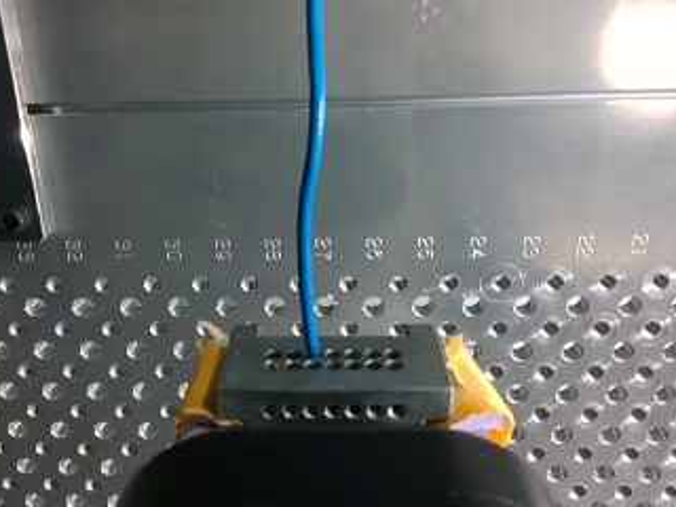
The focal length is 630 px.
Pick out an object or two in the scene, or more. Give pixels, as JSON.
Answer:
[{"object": "blue cable", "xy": [309, 212]}]

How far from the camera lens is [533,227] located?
244 mm

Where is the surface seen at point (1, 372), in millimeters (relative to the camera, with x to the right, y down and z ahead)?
(-147, 52, 273)

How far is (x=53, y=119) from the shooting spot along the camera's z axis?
0.24 meters

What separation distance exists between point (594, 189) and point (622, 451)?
0.388ft

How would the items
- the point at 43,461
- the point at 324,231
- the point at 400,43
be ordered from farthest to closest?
the point at 43,461 → the point at 324,231 → the point at 400,43

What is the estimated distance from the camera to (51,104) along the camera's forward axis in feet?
0.77

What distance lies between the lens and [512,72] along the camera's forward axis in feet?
0.74

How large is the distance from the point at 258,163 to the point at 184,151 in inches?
1.10

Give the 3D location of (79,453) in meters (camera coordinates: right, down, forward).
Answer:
(-0.118, 0.091, 0.286)

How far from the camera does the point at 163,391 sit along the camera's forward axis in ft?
0.90

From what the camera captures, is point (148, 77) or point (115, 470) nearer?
point (148, 77)

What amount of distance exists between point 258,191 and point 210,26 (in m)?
0.06

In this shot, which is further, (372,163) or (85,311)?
(85,311)

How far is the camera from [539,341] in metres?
0.26

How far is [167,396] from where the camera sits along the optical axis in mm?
274

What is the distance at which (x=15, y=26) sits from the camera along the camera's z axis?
22.4cm

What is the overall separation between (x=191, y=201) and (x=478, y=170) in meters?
0.11
